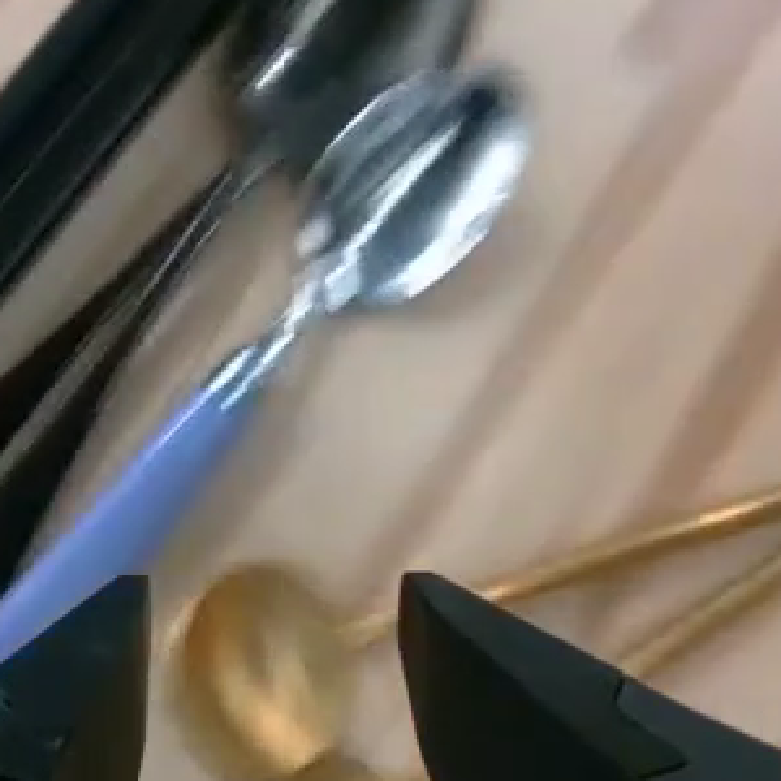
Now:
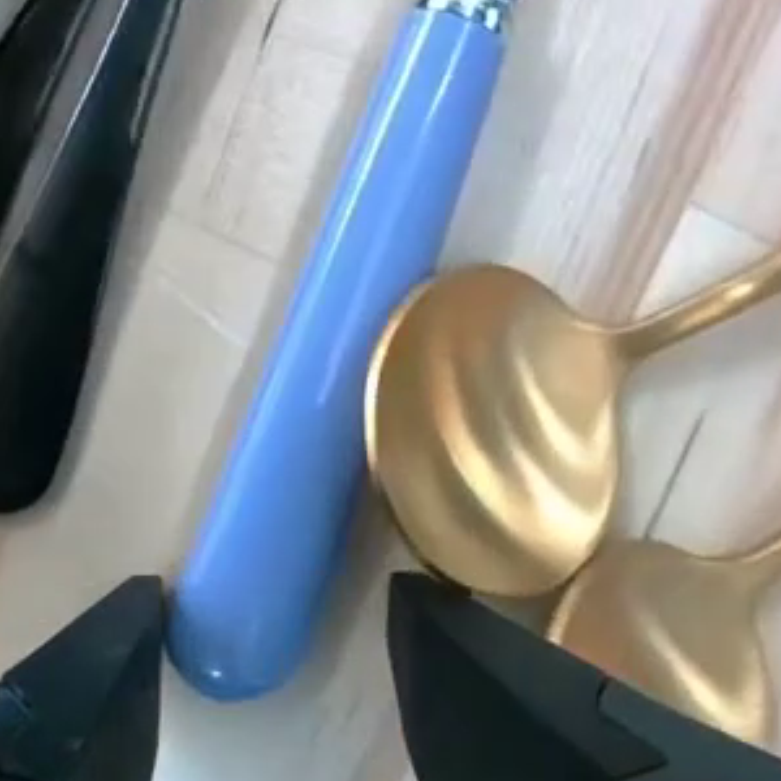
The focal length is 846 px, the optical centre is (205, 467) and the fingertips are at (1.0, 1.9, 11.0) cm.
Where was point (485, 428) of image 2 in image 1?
[255, 670]
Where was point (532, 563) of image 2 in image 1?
[268, 760]
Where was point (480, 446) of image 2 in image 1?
[246, 682]
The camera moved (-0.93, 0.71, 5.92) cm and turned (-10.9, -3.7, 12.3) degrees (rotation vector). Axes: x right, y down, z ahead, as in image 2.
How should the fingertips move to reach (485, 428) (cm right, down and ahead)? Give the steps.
Match in image 1: (255, 670)
Lens distortion: small
Without the rotation = (255, 670) rotated by (10.9, 3.7, -12.3) degrees = (332, 487)
Parallax in x = 332 - 485 = -153 px
Pixels from centre = 332 - 205 = 127 px
Depth = (focal length * move right - pixels from centre * move ahead) / parallax = (846 * (-0.93) - 127 * 5.92) / (-153) = (-786.78 - 751.84) / (-153) = -1538.62 / (-153) = 10.1 cm
Right of the camera = (x - centre x) * depth / focal length = (485 - 205) * 10.1 / 846 = 3.3 cm
Down from the camera = (y - centre y) * depth / focal length = (428 - 467) * 10.1 / 846 = -0.5 cm
From the fingertips = (right, down, depth) - fingertips = (3.3, -0.5, 10.1) - (1.0, 1.9, 11.0) = (2.3, -2.4, -0.9) cm
Between the fingers? no
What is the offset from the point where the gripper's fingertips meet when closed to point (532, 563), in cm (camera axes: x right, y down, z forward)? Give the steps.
Match in image 1: (268, 760)
Lens distortion: small
Without the rotation = (268, 760) rotated by (10.9, 3.7, -12.3) degrees = (361, 567)
Parallax in x = 361 - 532 = -171 px
Pixels from centre = 361 - 205 = 156 px
Depth = (focal length * move right - pixels from centre * move ahead) / parallax = (846 * (-0.93) - 156 * 5.92) / (-171) = (-786.78 - 923.52) / (-171) = -1710.3 / (-171) = 10.0 cm
Right of the camera = (x - centre x) * depth / focal length = (532 - 205) * 10.0 / 846 = 3.9 cm
Down from the camera = (y - centre y) * depth / focal length = (563 - 467) * 10.0 / 846 = 1.1 cm
From the fingertips = (right, down, depth) - fingertips = (3.9, 1.1, 10.0) - (1.0, 1.9, 11.0) = (2.9, -0.8, -1.0) cm
Between the fingers? maybe
